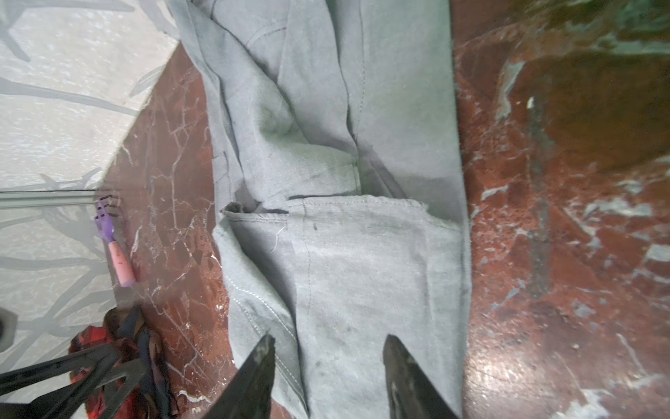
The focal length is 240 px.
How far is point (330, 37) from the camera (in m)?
0.178
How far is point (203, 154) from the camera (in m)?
0.320
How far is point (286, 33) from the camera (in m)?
0.190
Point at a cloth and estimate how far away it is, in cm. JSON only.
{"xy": [343, 237], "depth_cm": 16.8}
